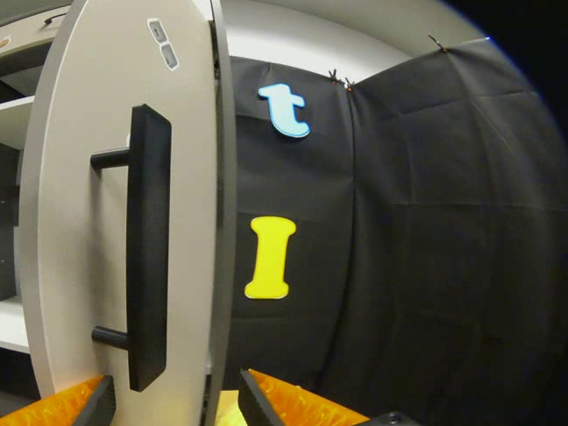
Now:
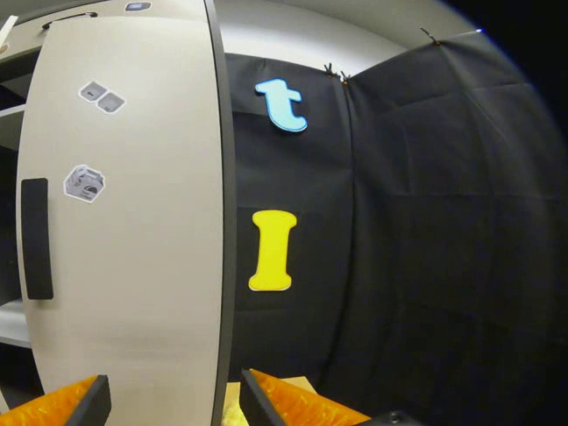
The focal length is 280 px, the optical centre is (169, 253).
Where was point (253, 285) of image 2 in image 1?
[250, 292]
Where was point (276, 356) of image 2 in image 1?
[271, 364]
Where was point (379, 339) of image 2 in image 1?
[375, 349]
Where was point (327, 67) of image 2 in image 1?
[331, 73]
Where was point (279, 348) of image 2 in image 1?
[274, 357]
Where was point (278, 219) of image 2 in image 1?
[277, 226]
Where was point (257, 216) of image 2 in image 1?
[256, 222]
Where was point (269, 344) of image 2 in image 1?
[263, 352]
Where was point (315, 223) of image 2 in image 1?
[315, 230]
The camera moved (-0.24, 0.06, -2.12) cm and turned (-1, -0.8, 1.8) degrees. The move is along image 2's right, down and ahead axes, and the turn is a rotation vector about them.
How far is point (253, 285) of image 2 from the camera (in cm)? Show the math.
Same point in image 1: (250, 292)
Lens distortion: too large to triangulate
Depth by eye: about 97.3 cm
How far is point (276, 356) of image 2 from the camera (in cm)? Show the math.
Same point in image 1: (271, 364)
Lens distortion: too large to triangulate
Depth by eye: about 101.3 cm
